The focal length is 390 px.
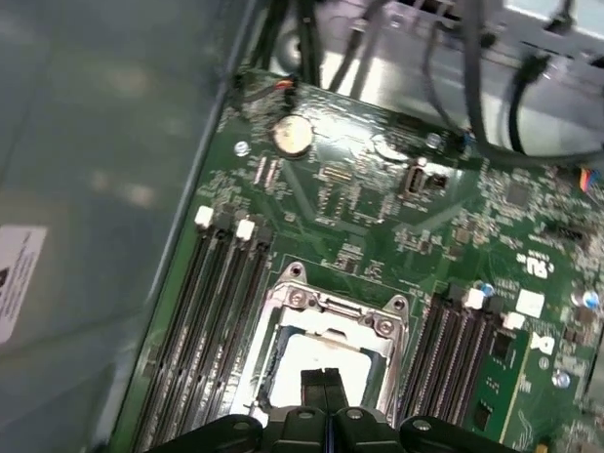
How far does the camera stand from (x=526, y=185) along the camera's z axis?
0.673 ft

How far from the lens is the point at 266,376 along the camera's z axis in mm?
194

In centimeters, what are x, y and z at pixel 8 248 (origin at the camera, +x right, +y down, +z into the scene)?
(-6.6, 0.5, 8.6)

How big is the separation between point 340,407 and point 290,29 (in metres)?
0.20

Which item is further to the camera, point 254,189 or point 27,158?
point 254,189

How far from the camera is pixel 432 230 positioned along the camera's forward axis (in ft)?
0.67

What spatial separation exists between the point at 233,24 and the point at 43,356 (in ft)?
0.53

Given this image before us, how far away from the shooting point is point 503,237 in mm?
203

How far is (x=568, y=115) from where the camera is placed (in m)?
0.22

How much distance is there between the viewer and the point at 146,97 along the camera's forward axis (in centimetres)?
12.7

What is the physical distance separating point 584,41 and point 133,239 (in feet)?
0.58

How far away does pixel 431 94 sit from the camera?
0.728 feet

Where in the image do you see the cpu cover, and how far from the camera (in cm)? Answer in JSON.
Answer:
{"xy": [336, 310], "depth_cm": 19.4}

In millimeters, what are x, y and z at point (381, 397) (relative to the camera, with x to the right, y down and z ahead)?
(40, 87, 194)

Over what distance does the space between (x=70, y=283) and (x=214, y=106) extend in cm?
11.6

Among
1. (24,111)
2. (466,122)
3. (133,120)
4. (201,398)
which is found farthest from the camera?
(466,122)

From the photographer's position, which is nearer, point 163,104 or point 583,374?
point 163,104

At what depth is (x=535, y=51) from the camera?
218mm
